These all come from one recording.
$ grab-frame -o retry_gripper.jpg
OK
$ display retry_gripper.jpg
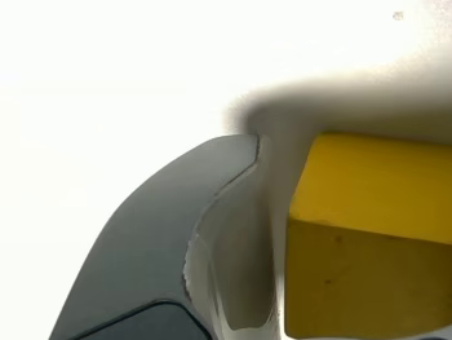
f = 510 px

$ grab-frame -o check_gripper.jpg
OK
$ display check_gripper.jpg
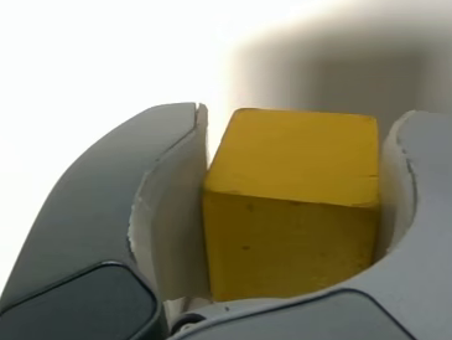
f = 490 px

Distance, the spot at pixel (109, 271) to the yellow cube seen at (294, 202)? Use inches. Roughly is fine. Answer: Approximately 2 inches
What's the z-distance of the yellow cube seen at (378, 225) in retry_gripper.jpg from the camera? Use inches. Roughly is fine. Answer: Approximately 4 inches
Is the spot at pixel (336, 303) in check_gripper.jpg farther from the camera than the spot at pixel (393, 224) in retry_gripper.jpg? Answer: No
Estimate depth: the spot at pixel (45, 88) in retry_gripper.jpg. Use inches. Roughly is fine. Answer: Approximately 6 inches
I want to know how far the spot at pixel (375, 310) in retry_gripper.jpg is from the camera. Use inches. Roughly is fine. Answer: Approximately 4 inches
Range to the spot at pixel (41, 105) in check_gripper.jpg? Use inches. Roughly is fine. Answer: Approximately 10 inches
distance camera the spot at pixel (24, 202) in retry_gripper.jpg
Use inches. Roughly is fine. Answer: Approximately 8 inches
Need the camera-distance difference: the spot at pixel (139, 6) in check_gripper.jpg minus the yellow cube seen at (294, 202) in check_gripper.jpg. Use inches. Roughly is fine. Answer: Approximately 4 inches
